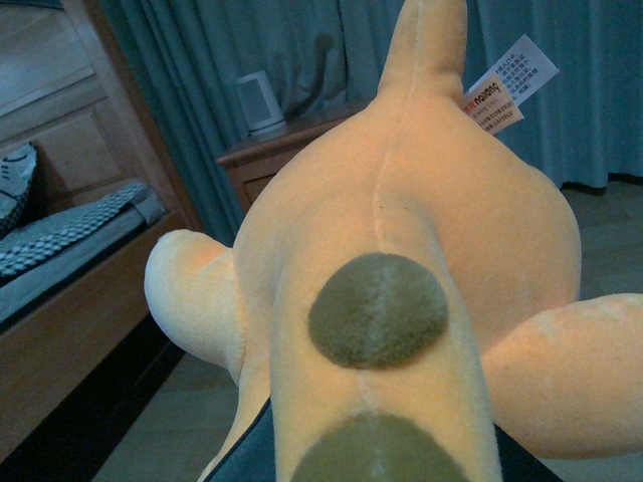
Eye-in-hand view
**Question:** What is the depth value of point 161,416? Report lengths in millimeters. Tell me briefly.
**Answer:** Seen from the camera, point 161,416 lies at a depth of 1010 mm.

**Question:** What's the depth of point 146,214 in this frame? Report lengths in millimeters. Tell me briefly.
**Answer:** Measured from the camera, point 146,214 is 990 mm away.

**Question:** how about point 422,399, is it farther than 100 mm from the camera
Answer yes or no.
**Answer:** No.

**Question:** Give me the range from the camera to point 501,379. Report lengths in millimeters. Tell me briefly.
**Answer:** Point 501,379 has a depth from the camera of 104 mm.

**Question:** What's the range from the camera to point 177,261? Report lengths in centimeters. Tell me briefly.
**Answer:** Point 177,261 lies at roughly 16.3 cm from the camera.

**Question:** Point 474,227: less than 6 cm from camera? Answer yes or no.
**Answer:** No.

